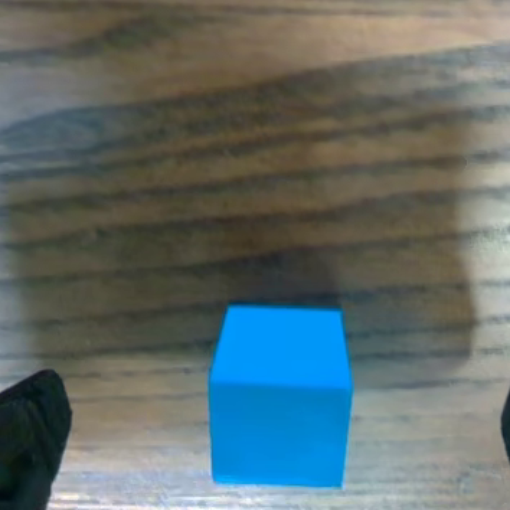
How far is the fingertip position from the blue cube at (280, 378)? Distance is 0.8 in.
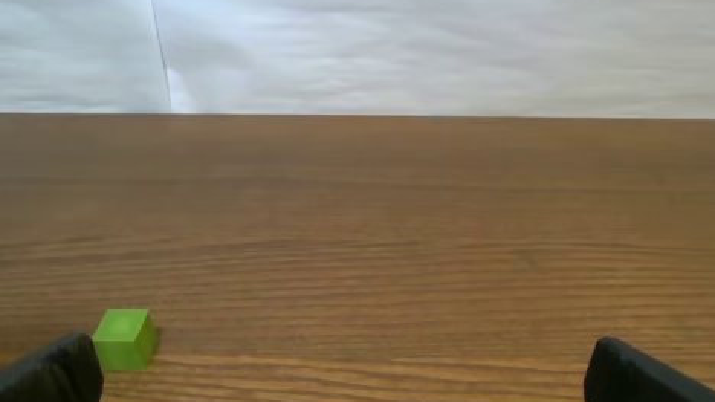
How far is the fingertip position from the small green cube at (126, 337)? Distance is 9.1 in.
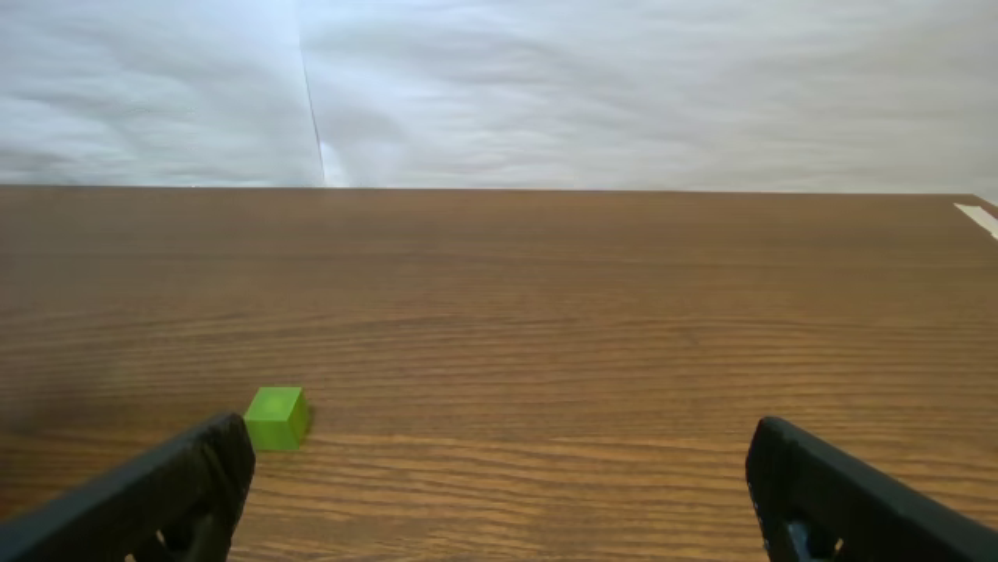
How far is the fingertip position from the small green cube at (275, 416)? Distance is 9.1 in.
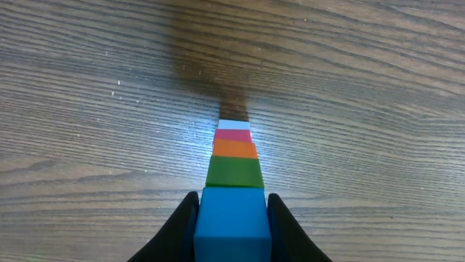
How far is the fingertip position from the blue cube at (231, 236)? Distance is 1.1 in.
